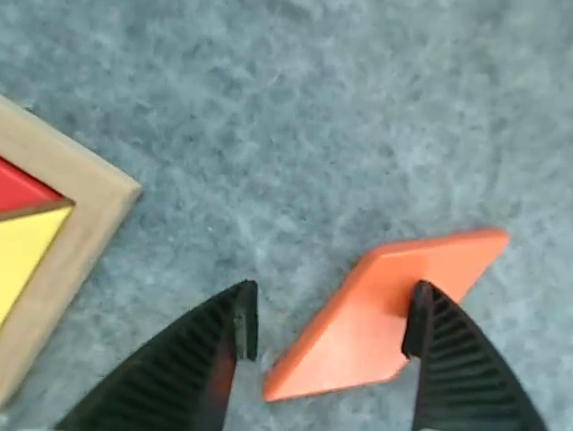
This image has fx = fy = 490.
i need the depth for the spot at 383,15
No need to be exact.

~5 in.

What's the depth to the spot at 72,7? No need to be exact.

~4 in.

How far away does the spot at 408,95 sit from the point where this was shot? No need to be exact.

~5 in.

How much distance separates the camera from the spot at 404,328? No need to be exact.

~5 in.

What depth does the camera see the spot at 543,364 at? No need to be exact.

~5 in.

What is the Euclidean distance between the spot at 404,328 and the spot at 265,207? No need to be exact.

~2 in.

